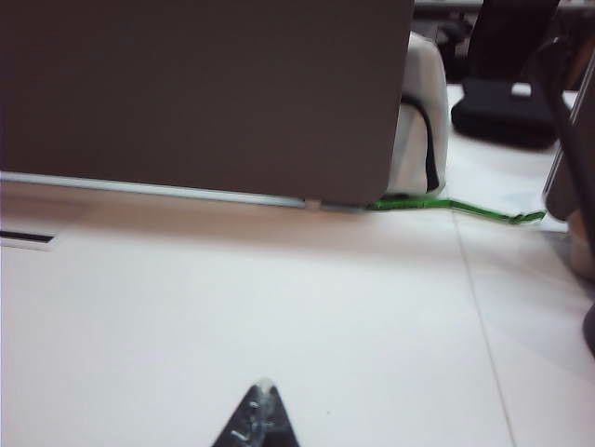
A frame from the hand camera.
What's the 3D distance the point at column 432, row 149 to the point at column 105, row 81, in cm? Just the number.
44.8
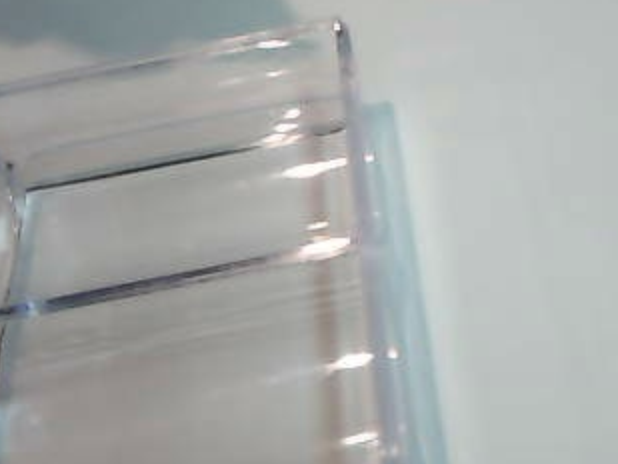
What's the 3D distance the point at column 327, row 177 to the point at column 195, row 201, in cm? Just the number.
2.6
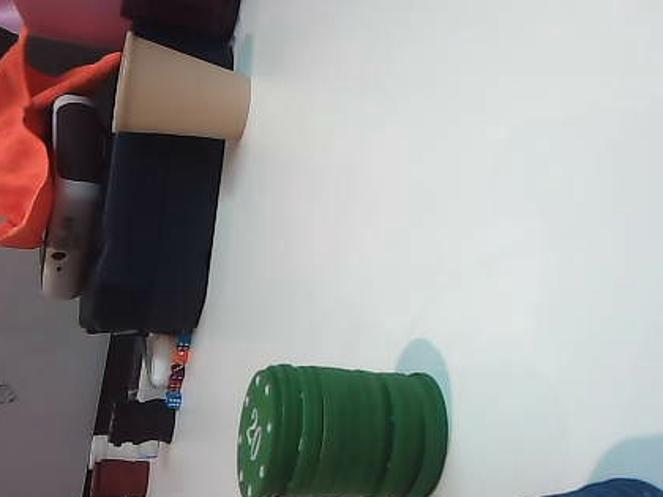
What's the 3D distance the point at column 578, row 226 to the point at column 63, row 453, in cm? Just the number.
235.2
